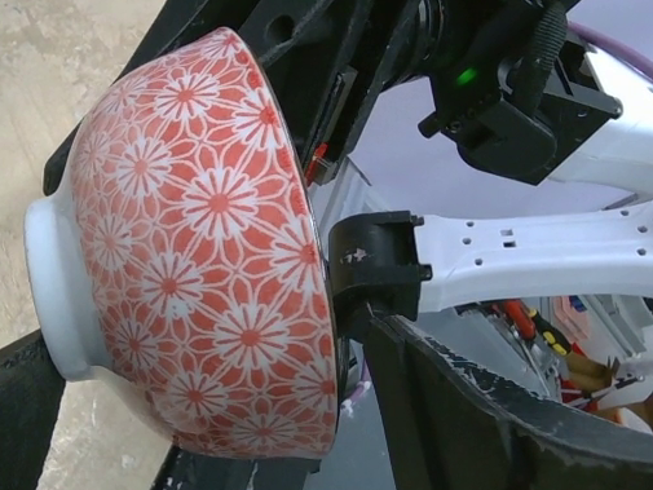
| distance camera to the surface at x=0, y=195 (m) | 0.35 |
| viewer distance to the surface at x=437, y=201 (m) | 0.76 |
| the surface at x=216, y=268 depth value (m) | 0.10 |
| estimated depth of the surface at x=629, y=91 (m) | 0.30 |
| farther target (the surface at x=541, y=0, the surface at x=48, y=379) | surface at x=541, y=0 |
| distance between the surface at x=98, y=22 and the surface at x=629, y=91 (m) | 0.44 |
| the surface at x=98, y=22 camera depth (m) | 0.50 |
